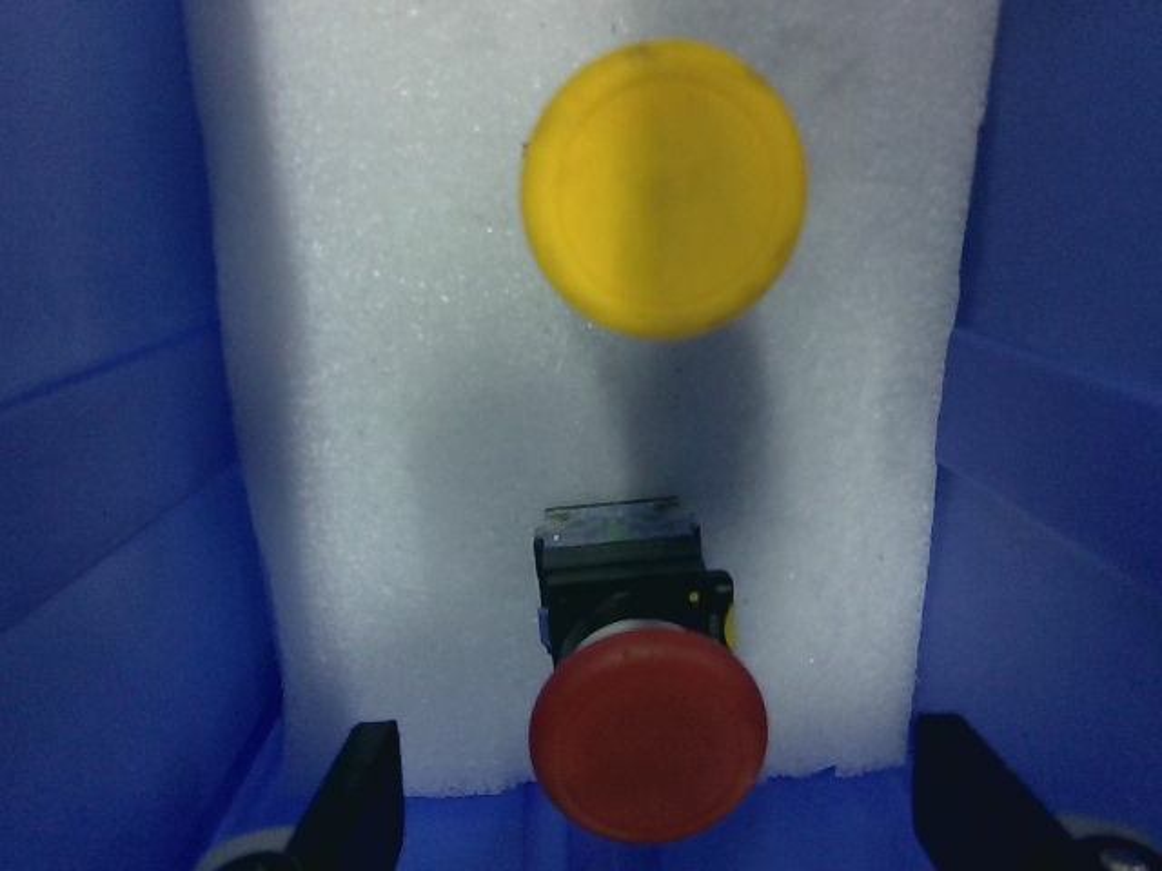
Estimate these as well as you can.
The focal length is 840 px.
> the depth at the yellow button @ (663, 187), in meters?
0.109 m
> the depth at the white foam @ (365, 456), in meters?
0.196 m
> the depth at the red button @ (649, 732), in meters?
0.131 m
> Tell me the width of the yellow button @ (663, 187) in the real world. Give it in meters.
0.038 m
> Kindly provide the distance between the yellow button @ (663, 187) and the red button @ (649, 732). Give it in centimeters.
8.1 cm
